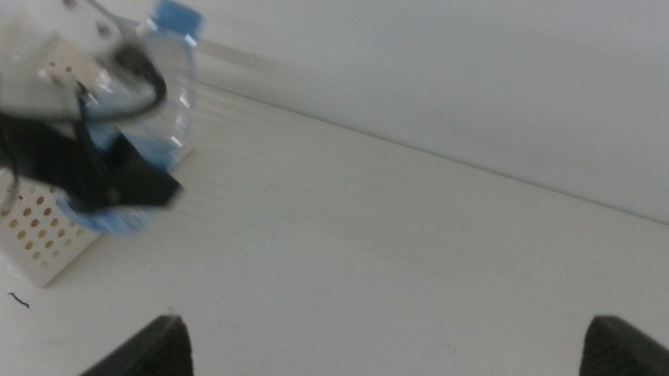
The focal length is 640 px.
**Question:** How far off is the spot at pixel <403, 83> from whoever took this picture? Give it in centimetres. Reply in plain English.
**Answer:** The spot at pixel <403, 83> lies at roughly 69 centimetres from the camera.

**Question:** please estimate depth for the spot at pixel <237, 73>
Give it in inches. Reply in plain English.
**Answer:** The camera sees the spot at pixel <237, 73> at a depth of 33 inches.

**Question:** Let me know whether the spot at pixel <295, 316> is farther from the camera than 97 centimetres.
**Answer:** no

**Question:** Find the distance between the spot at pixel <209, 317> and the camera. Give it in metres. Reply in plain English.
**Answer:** The distance from the camera to the spot at pixel <209, 317> is 0.59 metres.

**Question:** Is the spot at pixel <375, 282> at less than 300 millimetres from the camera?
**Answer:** no

